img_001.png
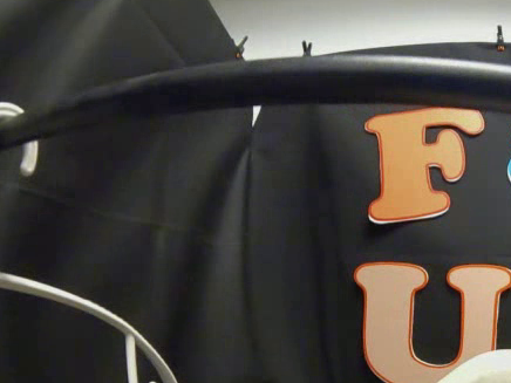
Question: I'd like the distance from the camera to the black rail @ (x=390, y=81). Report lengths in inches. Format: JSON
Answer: {"result_in": 3.9}

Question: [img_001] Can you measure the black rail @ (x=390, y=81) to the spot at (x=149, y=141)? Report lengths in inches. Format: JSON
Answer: {"result_in": 24.7}

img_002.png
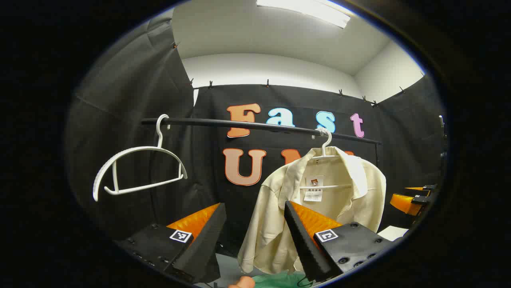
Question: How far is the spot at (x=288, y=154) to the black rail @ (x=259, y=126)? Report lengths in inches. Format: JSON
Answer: {"result_in": 24.5}

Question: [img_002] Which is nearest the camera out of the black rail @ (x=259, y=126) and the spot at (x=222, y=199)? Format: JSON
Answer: {"result": "black rail @ (x=259, y=126)"}

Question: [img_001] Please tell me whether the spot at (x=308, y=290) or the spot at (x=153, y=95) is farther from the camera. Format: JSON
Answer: {"result": "spot at (x=308, y=290)"}

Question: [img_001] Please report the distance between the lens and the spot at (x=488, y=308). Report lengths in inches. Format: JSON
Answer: {"result_in": 21.1}

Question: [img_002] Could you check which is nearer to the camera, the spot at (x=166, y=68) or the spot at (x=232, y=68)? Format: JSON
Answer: {"result": "spot at (x=166, y=68)"}

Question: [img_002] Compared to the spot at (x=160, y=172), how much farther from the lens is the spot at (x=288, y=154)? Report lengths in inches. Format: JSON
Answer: {"result_in": 12.7}

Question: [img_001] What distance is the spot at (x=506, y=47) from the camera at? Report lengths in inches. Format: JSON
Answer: {"result_in": 30.2}

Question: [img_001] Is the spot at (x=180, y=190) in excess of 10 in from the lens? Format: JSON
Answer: {"result": true}

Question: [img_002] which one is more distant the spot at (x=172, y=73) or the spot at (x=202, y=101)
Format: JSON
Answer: {"result": "spot at (x=202, y=101)"}

